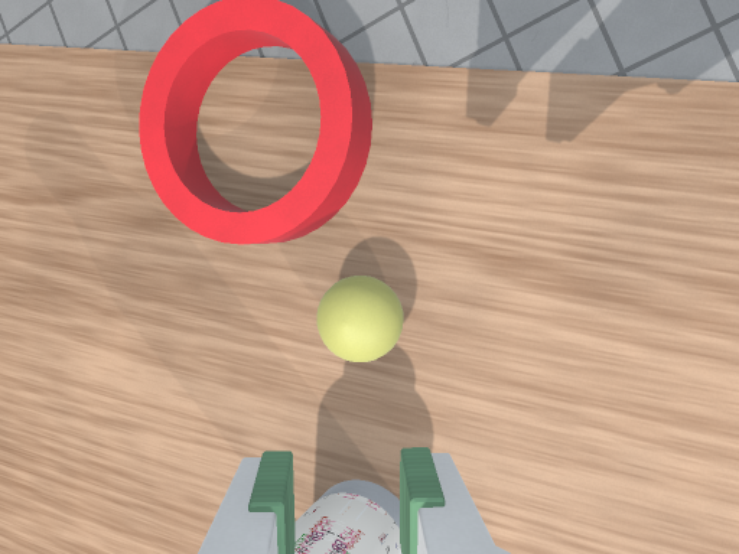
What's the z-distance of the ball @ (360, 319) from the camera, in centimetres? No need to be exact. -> 23 centimetres
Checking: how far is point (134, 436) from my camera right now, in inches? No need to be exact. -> 13 inches
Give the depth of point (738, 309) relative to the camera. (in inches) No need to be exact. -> 9 inches
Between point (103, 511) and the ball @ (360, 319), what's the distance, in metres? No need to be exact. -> 0.20 metres
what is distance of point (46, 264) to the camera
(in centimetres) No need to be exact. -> 33 centimetres
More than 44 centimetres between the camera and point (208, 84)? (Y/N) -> N
